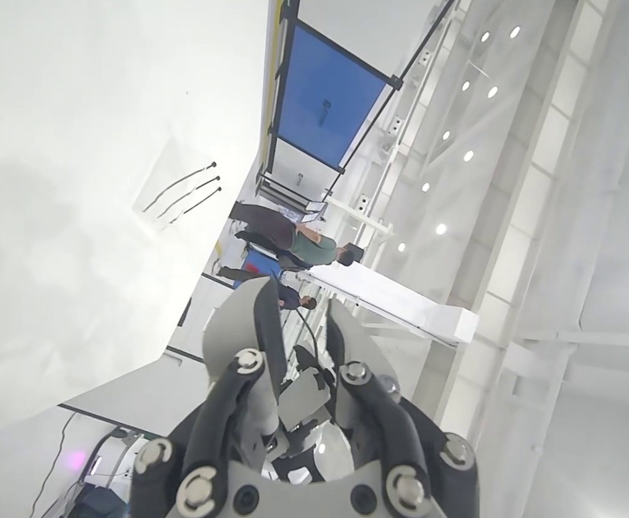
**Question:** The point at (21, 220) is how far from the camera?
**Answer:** 18cm

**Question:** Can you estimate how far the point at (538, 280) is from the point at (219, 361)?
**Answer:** 365cm

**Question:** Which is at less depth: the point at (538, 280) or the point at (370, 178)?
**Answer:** the point at (538, 280)

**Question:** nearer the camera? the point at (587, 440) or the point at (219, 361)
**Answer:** the point at (219, 361)

